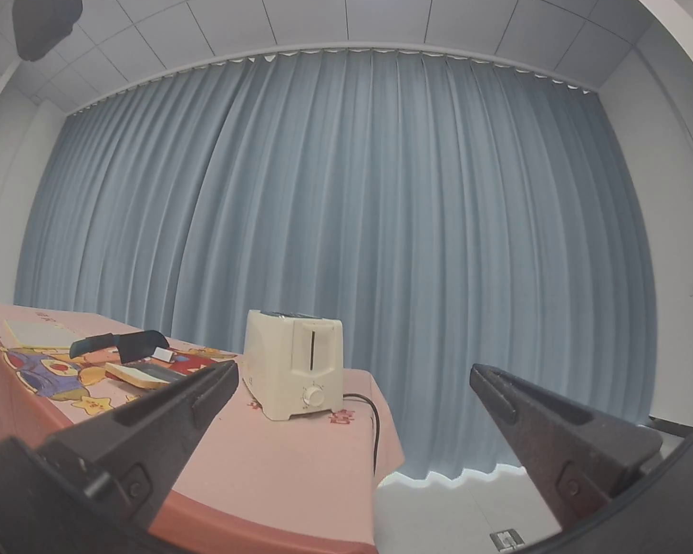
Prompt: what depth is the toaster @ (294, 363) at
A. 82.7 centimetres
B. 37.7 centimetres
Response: B. 37.7 centimetres

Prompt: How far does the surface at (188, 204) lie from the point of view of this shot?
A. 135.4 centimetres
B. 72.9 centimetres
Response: A. 135.4 centimetres

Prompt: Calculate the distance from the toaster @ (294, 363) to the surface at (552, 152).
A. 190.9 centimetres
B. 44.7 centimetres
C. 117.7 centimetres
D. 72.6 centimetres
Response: A. 190.9 centimetres

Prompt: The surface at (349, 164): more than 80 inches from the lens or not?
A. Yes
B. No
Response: B. No

